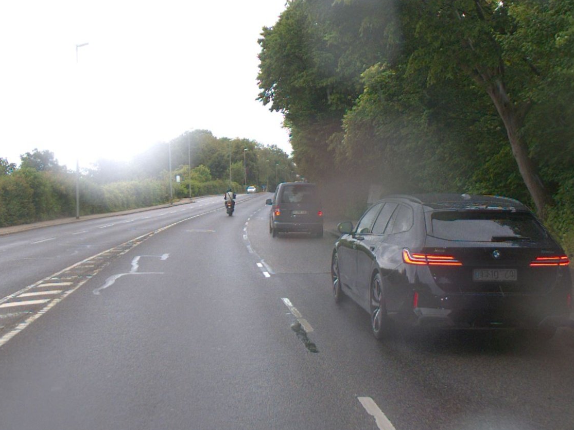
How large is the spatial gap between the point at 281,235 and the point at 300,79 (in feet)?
64.4

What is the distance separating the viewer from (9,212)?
4042 centimetres

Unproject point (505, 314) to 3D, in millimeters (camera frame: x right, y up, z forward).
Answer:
(1968, -851, 7615)

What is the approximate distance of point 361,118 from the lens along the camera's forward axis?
1171 inches

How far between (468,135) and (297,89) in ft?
81.5

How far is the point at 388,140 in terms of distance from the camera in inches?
1150

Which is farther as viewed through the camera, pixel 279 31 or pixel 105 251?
pixel 279 31

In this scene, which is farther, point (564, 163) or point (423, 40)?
point (423, 40)

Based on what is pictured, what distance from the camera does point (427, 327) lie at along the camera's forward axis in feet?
24.9

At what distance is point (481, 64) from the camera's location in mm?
19075

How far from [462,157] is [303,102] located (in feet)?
79.5

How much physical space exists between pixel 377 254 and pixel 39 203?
4108cm

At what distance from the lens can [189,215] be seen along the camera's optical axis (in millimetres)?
46027

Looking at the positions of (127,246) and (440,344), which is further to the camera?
(127,246)

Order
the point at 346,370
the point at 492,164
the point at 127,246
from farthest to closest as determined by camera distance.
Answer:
the point at 492,164 > the point at 127,246 > the point at 346,370

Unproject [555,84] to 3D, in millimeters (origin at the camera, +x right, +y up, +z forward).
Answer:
(4711, 2193, 14754)

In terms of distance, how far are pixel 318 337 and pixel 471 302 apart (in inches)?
72.6

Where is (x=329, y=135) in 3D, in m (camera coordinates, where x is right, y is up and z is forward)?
(2.44, 4.35, 47.72)

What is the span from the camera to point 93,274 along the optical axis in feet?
48.7

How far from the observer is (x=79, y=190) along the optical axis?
50144 mm

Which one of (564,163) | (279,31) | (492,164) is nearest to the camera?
(564,163)

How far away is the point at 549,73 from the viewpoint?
18206 millimetres

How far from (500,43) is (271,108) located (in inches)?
1401
